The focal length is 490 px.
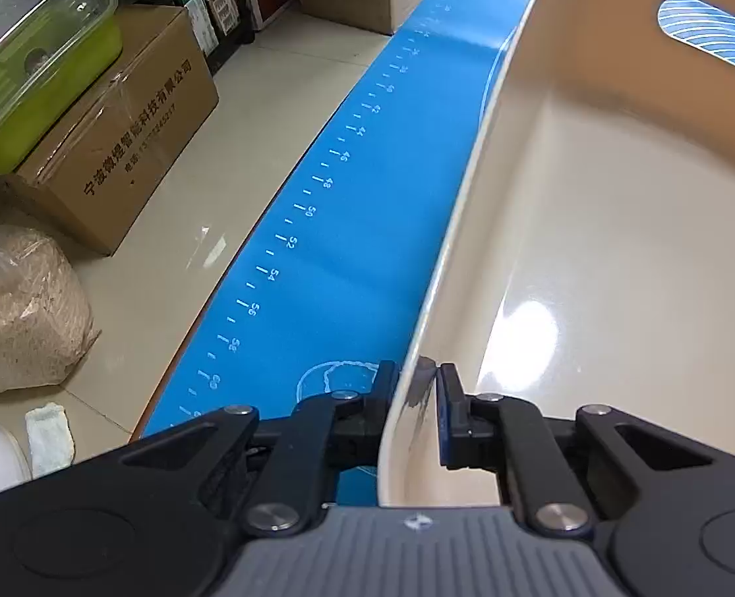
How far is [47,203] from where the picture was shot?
617 mm

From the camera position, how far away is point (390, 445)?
93mm

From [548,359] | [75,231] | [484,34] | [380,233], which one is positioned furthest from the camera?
[75,231]

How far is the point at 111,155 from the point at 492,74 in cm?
62.2

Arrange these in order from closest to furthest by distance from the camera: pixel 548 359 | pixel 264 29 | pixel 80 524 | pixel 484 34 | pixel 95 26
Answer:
pixel 80 524, pixel 548 359, pixel 484 34, pixel 95 26, pixel 264 29

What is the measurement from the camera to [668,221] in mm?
219

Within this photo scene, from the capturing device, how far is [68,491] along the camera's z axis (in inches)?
2.44

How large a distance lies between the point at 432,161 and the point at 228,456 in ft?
0.657

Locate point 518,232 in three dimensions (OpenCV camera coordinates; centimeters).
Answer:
(7.1, -3.1, 22.2)

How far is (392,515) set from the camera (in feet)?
0.204

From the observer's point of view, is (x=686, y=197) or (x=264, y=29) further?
(x=264, y=29)

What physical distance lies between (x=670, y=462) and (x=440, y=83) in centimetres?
25.1

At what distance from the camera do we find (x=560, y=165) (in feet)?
0.771

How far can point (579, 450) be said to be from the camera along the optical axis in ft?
0.269

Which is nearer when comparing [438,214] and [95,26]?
[438,214]

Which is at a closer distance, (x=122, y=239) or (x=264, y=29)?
(x=122, y=239)

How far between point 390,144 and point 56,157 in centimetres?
56.4

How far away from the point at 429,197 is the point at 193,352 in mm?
134

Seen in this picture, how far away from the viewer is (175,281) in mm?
723

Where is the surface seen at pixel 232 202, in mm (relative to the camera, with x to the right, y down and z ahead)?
(-223, -153, 772)

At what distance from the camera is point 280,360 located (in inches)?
8.23

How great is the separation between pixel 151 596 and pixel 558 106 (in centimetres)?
27.8

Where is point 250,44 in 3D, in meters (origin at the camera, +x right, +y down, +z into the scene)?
(-0.264, -0.534, 0.928)
